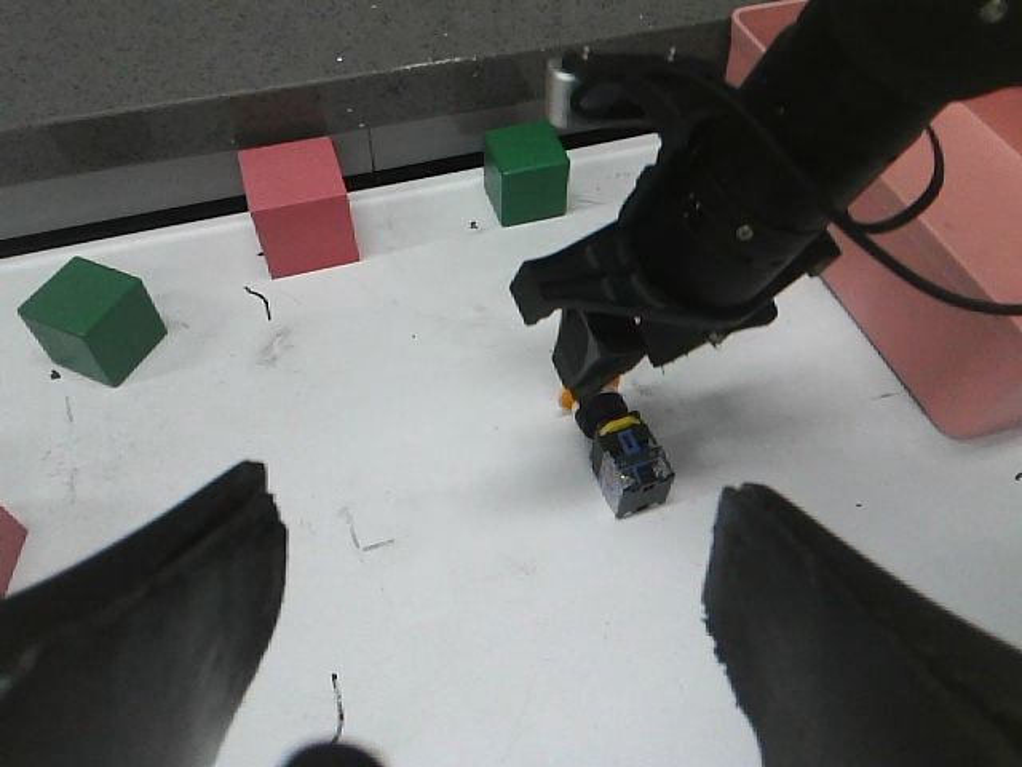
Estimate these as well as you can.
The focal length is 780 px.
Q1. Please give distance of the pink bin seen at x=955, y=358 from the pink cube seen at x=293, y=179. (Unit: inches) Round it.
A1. Roughly 15 inches.

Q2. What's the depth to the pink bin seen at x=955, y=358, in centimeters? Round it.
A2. Approximately 42 centimeters.

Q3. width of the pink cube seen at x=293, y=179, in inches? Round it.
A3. Around 2 inches, I'd say.

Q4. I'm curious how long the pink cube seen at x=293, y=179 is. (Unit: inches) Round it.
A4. Approximately 3 inches.

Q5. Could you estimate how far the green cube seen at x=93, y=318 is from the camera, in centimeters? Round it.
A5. Approximately 43 centimeters.

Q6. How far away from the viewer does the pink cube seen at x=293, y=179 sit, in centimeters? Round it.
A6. It's about 48 centimeters away.

